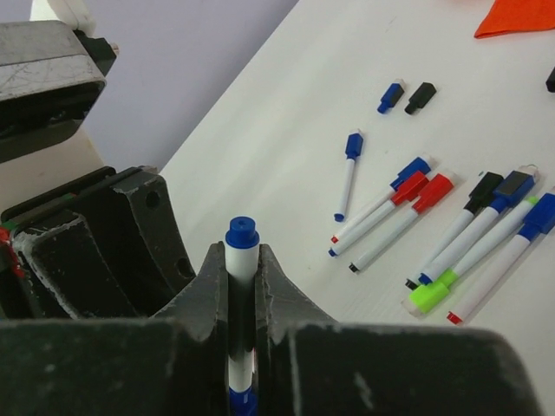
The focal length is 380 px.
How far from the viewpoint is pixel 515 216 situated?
0.26 m

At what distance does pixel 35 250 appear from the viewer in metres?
0.11

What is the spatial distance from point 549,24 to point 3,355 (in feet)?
1.42

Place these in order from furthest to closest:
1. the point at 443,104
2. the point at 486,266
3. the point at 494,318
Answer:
the point at 443,104
the point at 486,266
the point at 494,318

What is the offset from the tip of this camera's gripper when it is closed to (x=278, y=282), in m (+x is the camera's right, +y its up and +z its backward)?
(0.014, -0.003, 0.048)

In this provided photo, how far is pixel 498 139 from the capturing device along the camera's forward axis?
0.31 m

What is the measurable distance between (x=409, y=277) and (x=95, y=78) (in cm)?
25.8

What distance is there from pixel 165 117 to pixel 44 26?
683 mm

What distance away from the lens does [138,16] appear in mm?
668

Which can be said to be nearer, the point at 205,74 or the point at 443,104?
the point at 443,104

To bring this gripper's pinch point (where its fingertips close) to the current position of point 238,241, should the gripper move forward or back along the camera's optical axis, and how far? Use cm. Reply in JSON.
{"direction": "back", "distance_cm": 4.3}

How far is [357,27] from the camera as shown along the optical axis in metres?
0.56

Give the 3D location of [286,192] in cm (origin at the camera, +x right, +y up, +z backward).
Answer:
(1.0, 1.8, -45.1)

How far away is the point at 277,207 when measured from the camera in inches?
17.61

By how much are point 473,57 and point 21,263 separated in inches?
16.20

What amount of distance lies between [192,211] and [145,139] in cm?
26.6

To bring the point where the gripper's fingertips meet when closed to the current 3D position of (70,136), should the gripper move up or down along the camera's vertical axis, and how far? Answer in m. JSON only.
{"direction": "up", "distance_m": 0.045}

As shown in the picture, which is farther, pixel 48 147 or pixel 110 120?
pixel 110 120

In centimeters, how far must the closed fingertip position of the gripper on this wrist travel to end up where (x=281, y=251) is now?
25.6

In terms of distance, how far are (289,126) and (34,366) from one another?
20.32 inches

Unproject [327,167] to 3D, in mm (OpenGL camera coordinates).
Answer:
(55, 46, -429)

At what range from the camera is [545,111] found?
300 mm

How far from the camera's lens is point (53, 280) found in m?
0.12

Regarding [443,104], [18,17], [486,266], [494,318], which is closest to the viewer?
[494,318]

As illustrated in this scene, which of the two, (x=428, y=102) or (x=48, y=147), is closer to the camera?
(x=48, y=147)

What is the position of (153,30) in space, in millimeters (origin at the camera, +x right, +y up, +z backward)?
(-235, 335, -689)

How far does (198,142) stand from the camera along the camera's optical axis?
71.8 cm
